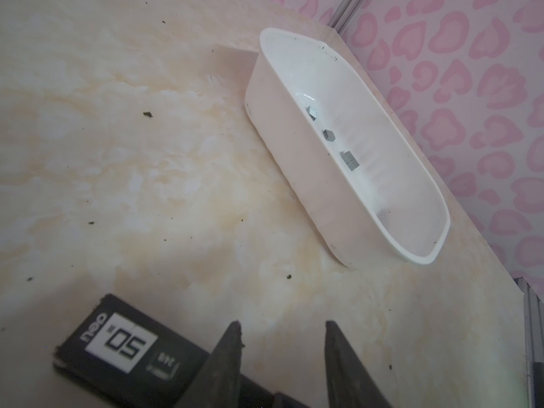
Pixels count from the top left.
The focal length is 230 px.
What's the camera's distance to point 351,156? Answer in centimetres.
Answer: 30.6 cm
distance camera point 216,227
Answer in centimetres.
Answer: 17.0 cm
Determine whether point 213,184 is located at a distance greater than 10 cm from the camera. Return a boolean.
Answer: true
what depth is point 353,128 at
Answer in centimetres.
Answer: 31.1 cm
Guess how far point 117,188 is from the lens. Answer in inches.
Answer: 5.9 in
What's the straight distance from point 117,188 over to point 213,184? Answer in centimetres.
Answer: 6.3 cm
